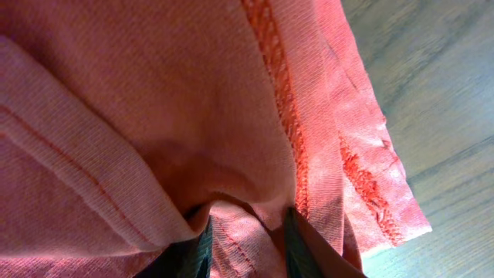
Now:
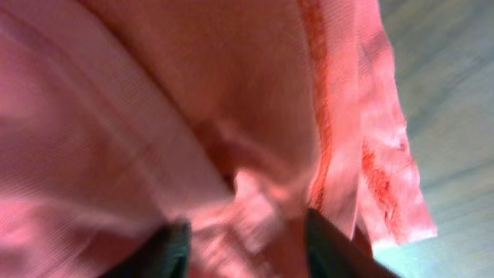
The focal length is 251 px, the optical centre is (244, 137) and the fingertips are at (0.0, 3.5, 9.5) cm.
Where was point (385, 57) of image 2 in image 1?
[351, 49]
